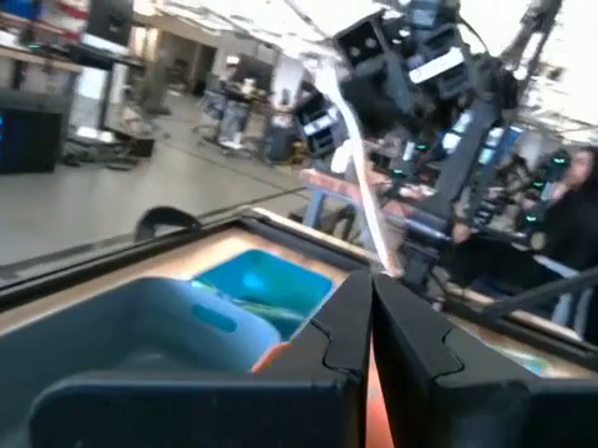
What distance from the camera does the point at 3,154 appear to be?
3129 millimetres

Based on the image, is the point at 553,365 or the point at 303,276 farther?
the point at 553,365

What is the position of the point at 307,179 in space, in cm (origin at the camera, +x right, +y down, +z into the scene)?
(4.3, -20.8, 191.2)

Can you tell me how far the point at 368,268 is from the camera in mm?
786

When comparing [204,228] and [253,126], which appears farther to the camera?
[253,126]

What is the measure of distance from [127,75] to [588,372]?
16.173 feet

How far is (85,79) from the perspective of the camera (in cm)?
414.8

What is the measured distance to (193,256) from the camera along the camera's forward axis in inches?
25.36

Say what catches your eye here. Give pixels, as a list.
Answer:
- person [581, 212]

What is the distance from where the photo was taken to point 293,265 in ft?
1.81

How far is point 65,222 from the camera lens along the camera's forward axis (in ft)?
8.98

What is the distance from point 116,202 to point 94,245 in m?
0.88

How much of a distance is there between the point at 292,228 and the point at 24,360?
62.2cm

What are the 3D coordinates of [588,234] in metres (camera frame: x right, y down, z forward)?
(1.334, 0.049, 1.736)

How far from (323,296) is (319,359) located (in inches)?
18.99

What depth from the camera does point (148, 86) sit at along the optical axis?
16.026 feet

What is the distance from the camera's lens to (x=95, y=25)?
399.0cm

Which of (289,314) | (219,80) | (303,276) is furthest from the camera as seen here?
(219,80)
